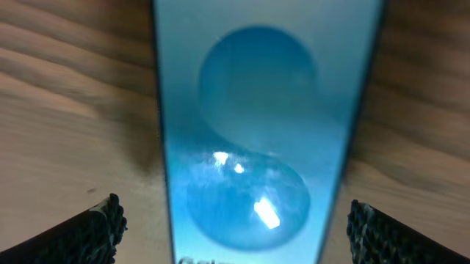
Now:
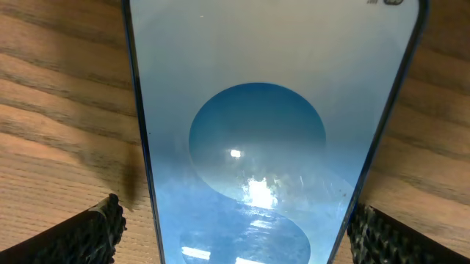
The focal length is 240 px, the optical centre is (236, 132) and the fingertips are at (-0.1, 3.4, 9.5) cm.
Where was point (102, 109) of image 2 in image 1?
[126, 63]
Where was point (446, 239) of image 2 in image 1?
[440, 195]
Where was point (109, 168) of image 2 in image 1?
[126, 121]
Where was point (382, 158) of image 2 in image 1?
[374, 108]
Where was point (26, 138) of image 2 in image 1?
[52, 91]
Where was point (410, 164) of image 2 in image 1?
[400, 113]
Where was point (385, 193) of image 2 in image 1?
[378, 144]
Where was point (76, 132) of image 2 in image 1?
[101, 85]
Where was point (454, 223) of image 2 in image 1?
[449, 178]
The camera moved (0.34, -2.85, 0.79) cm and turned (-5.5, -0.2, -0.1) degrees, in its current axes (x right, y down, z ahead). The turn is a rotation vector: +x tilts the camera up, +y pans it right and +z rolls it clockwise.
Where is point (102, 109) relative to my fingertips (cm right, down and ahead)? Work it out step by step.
In image 1: (126, 63)
Lens distortion: small
Without the rotation = (126, 63) rotated by (5.5, 0.2, 0.1) degrees = (124, 37)
Parallax in y = 37 − 109 = -72 px
Pixels from centre = 37 − 132 = -95 px
Depth = (focal length × move down − pixels from centre × move ahead) / parallax = (240 × (-2.85) − (-95) × 0.79) / (-72) = (-684 − (-75.05)) / (-72) = -608.95 / (-72) = 8.5 cm
Right of the camera = (x − centre x) × depth / focal length = (102 − 236) × 8.5 / 240 = -4.7 cm
Down from the camera = (y − centre y) × depth / focal length = (109 − 132) × 8.5 / 240 = -0.8 cm
From the fingertips = (right, down, depth) − fingertips = (-4.7, -0.8, 8.5) − (-0.1, 3.4, 9.5) = (-4.6, -4.2, -1.0) cm
Between the fingers? no
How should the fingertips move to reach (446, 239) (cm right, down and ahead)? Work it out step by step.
In image 1: (440, 195)
Lens distortion: small
Without the rotation = (440, 195) rotated by (5.5, 0.2, 0.1) degrees = (437, 171)
Parallax in y = 171 − 239 = -68 px
Pixels from centre = 171 − 132 = 39 px
Depth = (focal length × move down − pixels from centre × move ahead) / parallax = (240 × (-2.85) − 39 × 0.79) / (-68) = (-684 − 30.81) / (-68) = -714.81 / (-68) = 10.5 cm
Right of the camera ≈ 9.3 cm
Down from the camera ≈ 4.8 cm
From the fingertips = (right, down, depth) − fingertips = (9.3, 4.8, 10.5) − (-0.1, 3.4, 9.5) = (9.4, 1.4, 1.0) cm
Between the fingers? no
